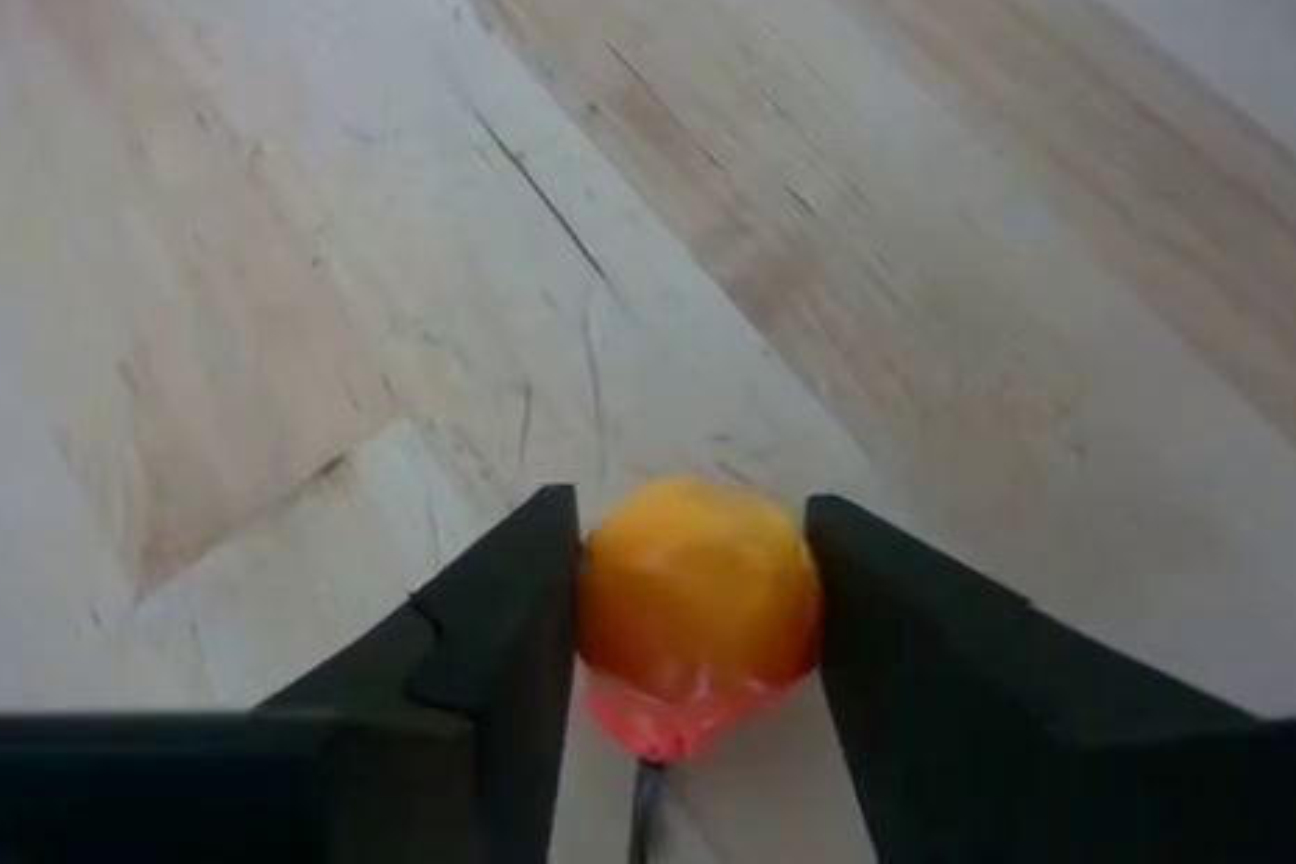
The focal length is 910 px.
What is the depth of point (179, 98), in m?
0.146
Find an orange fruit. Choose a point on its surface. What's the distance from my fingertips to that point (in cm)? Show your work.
Where the fingertips would meet: at (693, 528), depth ≈ 11.0 cm
Orange fruit: at (698, 581), depth ≈ 9.2 cm
Ahead = object depth − fingertip depth = 9.2 − 11.0 = -1.8 cm
Right of the fingertips ≈ -0.1 cm
Down from the fingertips ≈ 0.2 cm
Total distance = √(ahead² + right² + down²) = √((-1.8)² + (-0.1)² + 0.2²) = 1.8 cm
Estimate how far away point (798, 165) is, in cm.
13.3
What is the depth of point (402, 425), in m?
0.126
